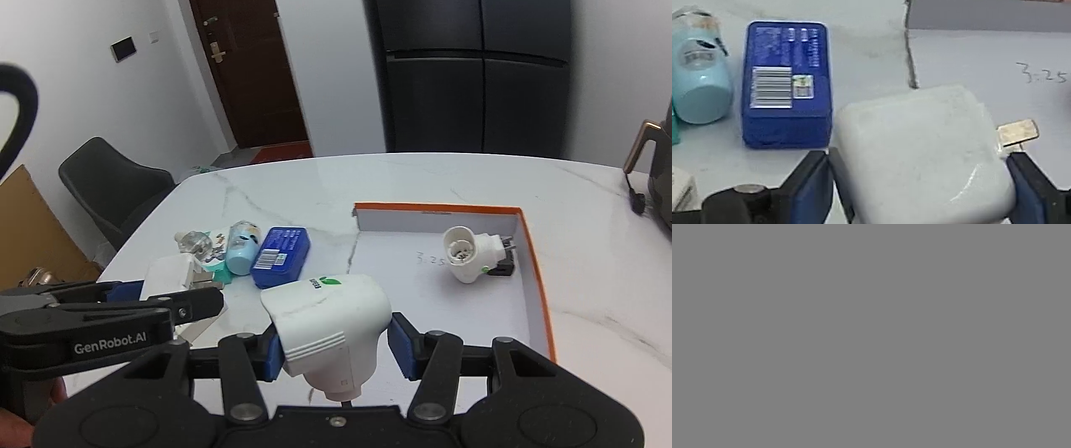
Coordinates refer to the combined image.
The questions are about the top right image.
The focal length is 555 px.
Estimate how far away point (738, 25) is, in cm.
42.3
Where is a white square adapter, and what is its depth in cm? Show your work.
Location: (921, 169)
Opposite edges: (839, 192), (1007, 151)
Span in the image = √((1007 − 839)² + (192 − 151)²) = 173 px
Actual span ≈ 4.3 cm
Distance from the camera = focal length × actual span ÷ span in the image = 555 × 4.3 ÷ 173 = 13.8 cm
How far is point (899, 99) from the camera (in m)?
0.139
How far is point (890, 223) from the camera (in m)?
0.118
